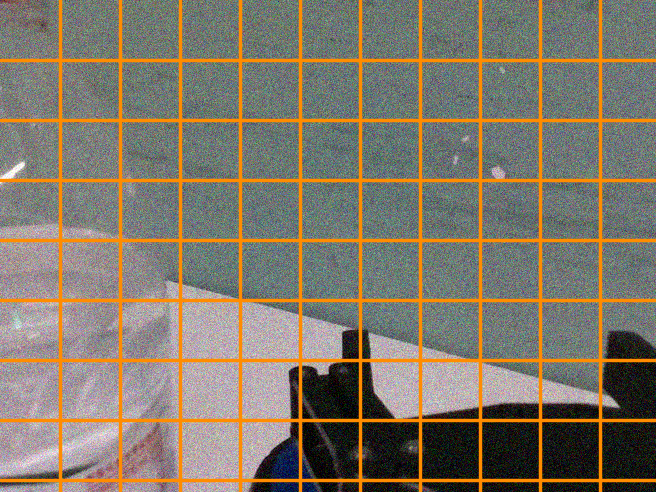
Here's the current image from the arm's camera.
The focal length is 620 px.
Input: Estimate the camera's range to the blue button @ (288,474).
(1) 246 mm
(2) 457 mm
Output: 1
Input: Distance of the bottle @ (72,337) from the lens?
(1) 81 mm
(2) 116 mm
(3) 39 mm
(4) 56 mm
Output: 2
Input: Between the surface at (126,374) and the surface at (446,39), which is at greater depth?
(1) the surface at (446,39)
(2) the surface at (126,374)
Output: 1
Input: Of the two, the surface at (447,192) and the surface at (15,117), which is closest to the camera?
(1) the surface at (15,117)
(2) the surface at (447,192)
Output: 2
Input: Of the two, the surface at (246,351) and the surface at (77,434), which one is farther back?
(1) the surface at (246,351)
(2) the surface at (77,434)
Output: 1
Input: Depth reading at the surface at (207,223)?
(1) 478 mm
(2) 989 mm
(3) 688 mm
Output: 1
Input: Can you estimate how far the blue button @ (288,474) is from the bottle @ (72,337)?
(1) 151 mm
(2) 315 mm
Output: 1
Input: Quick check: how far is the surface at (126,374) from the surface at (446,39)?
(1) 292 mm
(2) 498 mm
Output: 1
